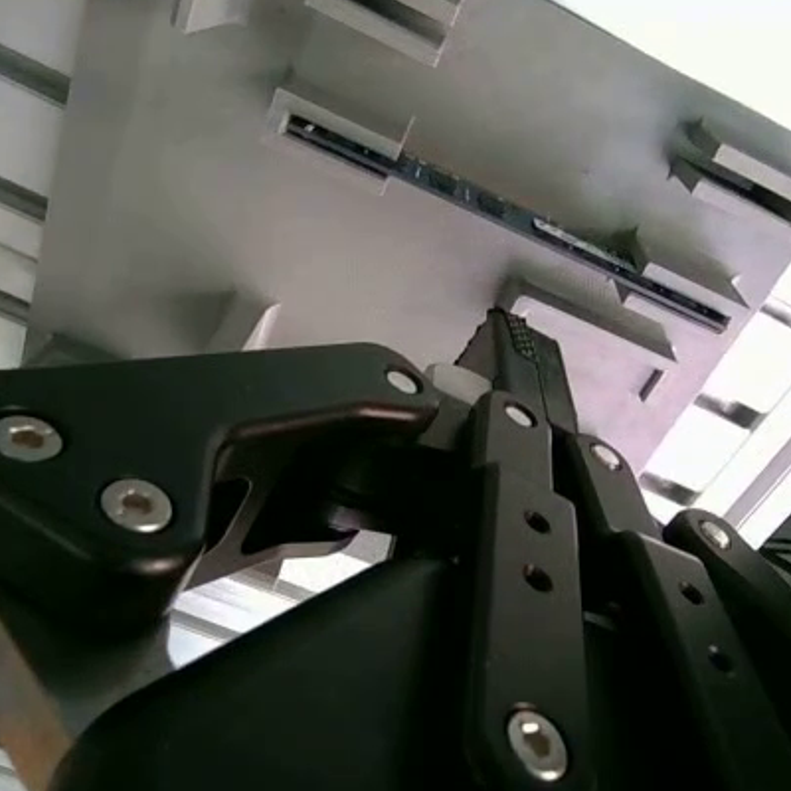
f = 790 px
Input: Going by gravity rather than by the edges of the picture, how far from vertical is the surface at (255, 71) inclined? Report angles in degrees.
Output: ~89 degrees
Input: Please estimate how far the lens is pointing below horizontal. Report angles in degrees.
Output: ~59 degrees
